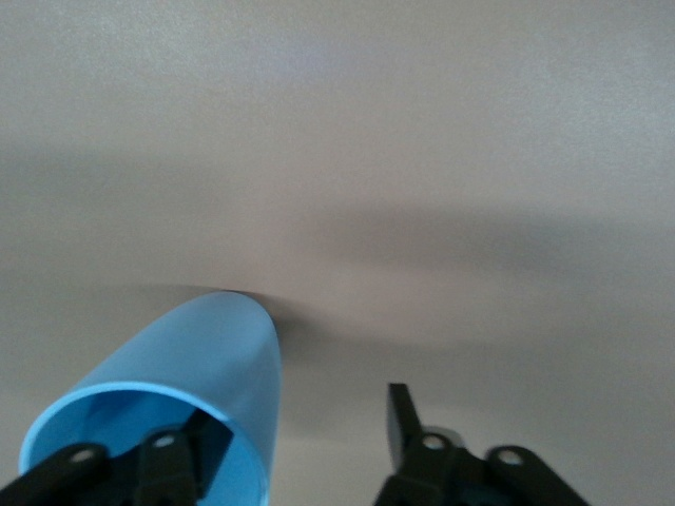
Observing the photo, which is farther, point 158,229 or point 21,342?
point 21,342

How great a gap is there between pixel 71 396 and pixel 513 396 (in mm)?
221

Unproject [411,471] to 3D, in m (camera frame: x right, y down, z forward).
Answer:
(0.017, 0.052, 0.097)

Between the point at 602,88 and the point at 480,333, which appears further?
the point at 480,333

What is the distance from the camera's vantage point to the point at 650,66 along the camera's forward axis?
187mm

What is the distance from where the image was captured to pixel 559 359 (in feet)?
0.759

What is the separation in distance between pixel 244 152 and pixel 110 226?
0.082 metres

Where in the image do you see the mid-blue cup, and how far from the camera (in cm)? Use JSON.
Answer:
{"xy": [211, 353], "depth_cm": 14.4}

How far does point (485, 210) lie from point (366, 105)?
0.079m

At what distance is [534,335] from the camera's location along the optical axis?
0.745 ft

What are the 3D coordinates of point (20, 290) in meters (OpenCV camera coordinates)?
(-0.176, 0.020, 0.222)

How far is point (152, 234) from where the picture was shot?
0.212 meters

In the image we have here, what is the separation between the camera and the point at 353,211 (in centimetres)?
20.8

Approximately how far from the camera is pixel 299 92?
0.191m

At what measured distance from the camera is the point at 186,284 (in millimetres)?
220

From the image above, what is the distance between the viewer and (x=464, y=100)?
0.192 meters

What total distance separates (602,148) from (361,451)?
0.707ft

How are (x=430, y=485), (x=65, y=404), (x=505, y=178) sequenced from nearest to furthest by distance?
(x=430, y=485), (x=65, y=404), (x=505, y=178)
